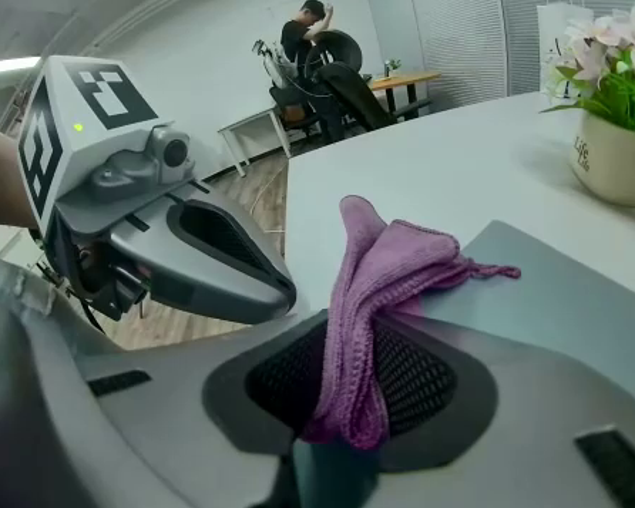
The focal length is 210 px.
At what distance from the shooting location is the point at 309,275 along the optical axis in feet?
0.657

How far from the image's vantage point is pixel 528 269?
0.349 ft

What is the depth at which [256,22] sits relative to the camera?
2018 millimetres

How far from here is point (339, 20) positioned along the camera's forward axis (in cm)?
197.5

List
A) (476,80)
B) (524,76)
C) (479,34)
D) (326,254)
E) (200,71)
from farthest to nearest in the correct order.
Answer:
(200,71) → (476,80) → (479,34) → (524,76) → (326,254)

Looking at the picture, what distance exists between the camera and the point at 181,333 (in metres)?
1.413

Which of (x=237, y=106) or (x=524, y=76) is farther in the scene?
(x=237, y=106)

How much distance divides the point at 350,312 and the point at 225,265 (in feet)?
0.234

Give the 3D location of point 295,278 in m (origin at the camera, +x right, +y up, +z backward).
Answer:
(-0.021, -0.023, -0.205)

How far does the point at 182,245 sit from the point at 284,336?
73 mm

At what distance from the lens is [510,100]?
1.107 ft

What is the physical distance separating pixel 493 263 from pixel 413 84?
199.8 cm

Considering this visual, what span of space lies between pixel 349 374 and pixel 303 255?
134mm

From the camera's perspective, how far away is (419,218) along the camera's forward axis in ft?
0.639

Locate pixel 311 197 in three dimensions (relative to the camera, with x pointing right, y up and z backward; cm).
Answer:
(-1.0, 8.1, -30.1)

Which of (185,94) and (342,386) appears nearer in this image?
(342,386)

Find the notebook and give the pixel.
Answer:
[551,308]

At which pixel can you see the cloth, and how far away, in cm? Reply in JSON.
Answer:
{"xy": [353, 333], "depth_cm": 10.5}

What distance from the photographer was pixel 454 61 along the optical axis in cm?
120.6
